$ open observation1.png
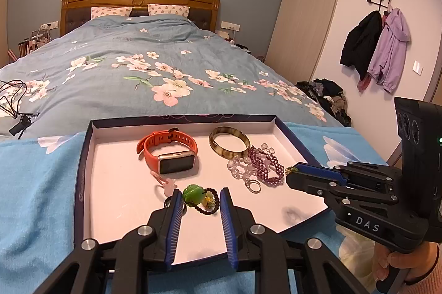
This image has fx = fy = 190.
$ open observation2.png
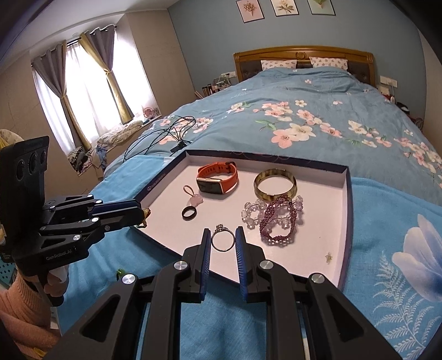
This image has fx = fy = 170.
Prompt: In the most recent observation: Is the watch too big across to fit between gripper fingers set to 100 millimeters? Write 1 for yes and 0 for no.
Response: 0

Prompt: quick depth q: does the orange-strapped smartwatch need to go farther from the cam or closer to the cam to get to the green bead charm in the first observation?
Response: closer

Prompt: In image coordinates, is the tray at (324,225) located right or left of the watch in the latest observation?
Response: right

